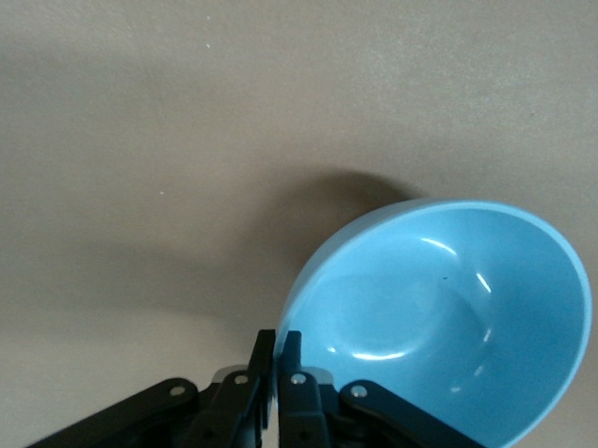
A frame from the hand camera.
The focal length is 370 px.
Q1. Depth-wise, the blue bowl located at (449, 318) or the point at (127, 400): which comes first? Answer in JSON.
A1. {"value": "point at (127, 400)"}

Q2. Please determine how far apart the blue bowl located at (449, 318) and the point at (146, 291) are. (in centimeters) Answer in JSON.
A2. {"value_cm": 15.9}

Q3. Depth order question: does the point at (146, 291) come after the point at (368, 230) going away from the camera? Answer in JSON.
A3. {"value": true}

Q4. How far away does the point at (272, 204) sit from the point where this was shot, in centimeters? Answer in JSON.
A4. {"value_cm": 17.9}

Q5. What's the camera depth reading for the point at (156, 378), in centimeters? Answer in JSON.
A5. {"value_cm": 20.8}

Q6. In the actual world, the point at (287, 281) is how far from the point at (127, 400), in centimeters? Answer in JSON.
A6. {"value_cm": 10.0}

